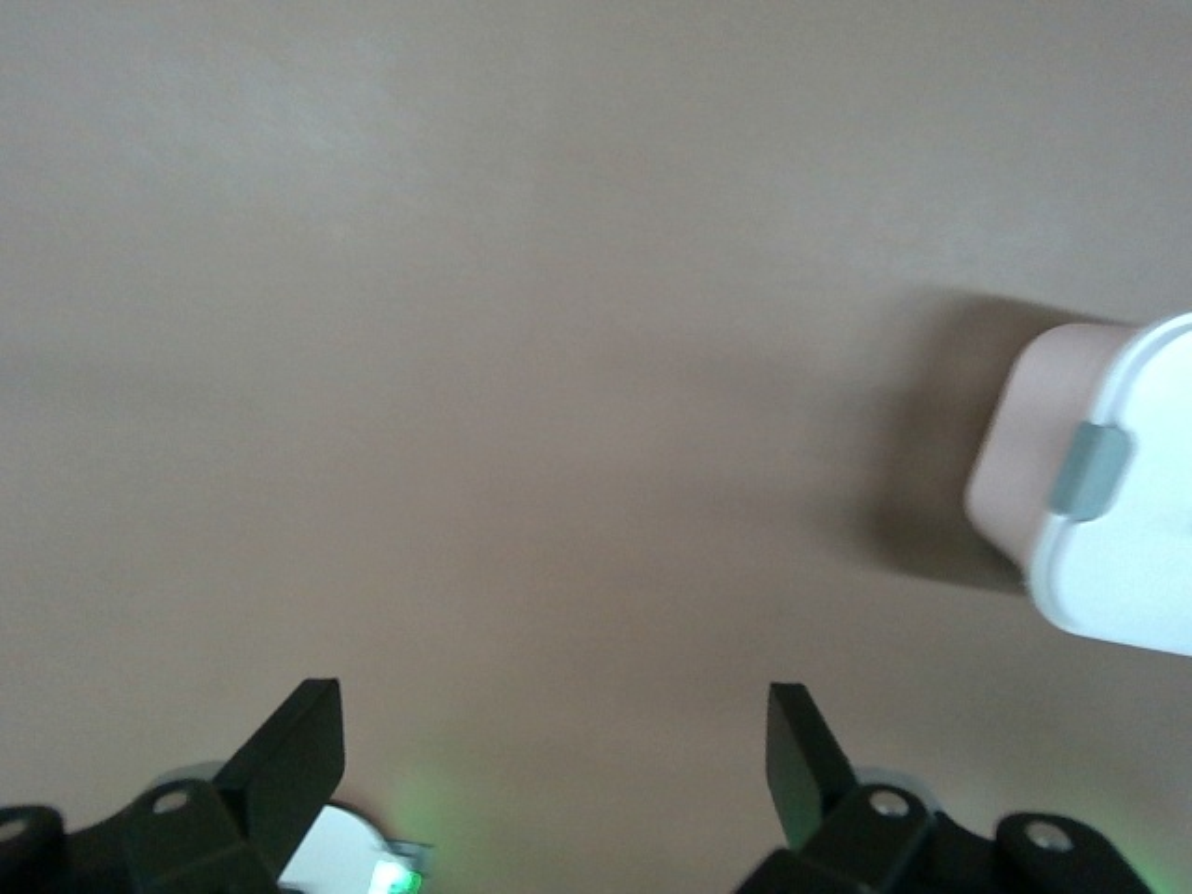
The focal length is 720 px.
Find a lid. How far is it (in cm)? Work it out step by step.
Position in the image: (1110, 563)
Edge pixels: (1110, 365), (1110, 639)
Size in the image = 639 - 365 = 274 px
Physical size ≈ 20.1 cm
Depth = focal length * physical size / size in the image = 720 * 20.1 / 274 = 52.8 cm
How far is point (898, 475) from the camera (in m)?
0.611
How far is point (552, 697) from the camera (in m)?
0.653
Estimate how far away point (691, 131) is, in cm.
52.9
